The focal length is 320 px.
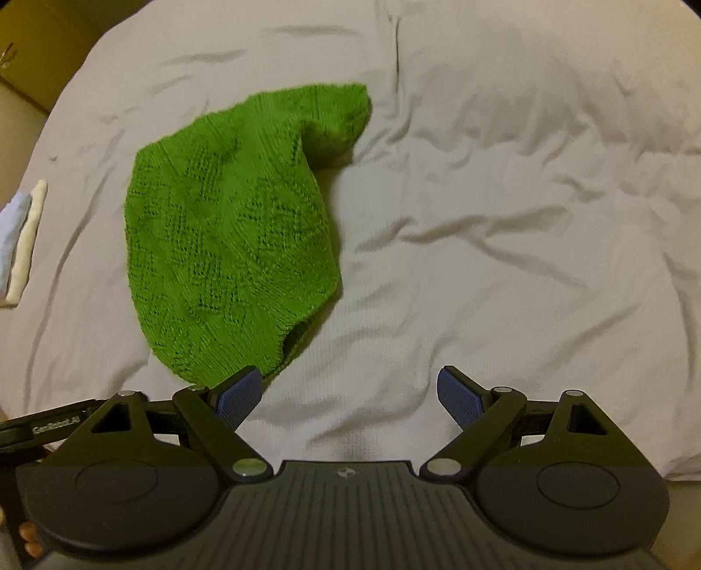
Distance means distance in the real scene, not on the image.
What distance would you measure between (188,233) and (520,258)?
0.32 metres

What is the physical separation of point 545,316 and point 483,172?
14.8 cm

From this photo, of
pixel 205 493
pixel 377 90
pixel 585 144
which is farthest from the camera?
pixel 377 90

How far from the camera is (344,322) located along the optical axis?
0.28m

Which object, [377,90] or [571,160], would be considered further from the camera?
[377,90]

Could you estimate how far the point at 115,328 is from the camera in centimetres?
34.0

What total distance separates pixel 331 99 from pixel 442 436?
35.1cm

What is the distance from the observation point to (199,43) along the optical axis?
440 mm

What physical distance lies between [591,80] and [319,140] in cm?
30.2

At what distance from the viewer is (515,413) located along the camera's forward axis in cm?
7.5

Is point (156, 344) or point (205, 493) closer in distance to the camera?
point (205, 493)

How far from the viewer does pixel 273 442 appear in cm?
26.8

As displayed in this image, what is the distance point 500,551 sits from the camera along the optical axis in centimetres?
3.4

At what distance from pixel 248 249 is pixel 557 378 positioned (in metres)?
0.28

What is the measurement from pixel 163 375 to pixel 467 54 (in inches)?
19.30

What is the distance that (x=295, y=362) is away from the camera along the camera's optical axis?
0.907 feet

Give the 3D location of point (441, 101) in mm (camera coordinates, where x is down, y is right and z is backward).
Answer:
(-211, 99, -296)

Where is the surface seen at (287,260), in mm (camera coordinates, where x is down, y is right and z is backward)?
(-32, -50, -265)

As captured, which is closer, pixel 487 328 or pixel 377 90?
pixel 487 328

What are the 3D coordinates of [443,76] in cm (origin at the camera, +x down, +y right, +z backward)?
(-24.5, 10.5, -29.3)

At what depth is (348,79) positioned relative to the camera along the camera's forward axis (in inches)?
13.57

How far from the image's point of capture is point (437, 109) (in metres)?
0.30

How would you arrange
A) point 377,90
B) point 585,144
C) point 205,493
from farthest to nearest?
point 377,90
point 585,144
point 205,493
